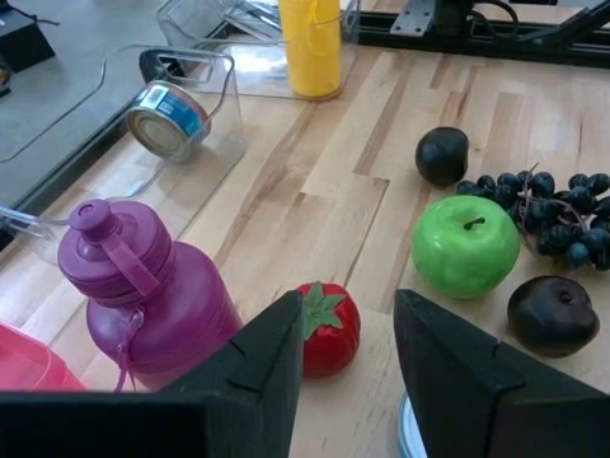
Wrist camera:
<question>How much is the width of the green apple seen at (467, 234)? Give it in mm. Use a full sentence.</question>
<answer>The green apple seen at (467, 234) has a width of 76 mm.</answer>
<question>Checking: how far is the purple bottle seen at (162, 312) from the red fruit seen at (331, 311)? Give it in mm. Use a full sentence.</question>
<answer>As the crow flies, the purple bottle seen at (162, 312) to the red fruit seen at (331, 311) is 120 mm.</answer>
